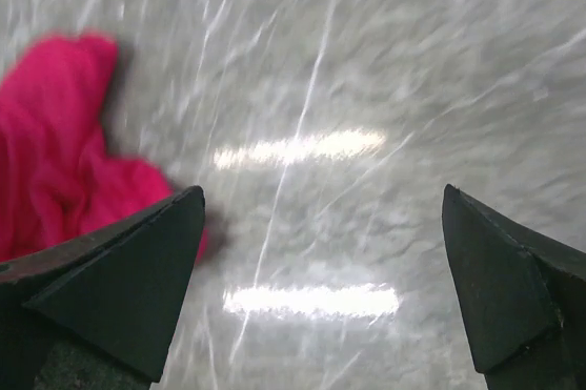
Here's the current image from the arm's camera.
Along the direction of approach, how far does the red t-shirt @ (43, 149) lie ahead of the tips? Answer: 13.8cm
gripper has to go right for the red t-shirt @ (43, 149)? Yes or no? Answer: no
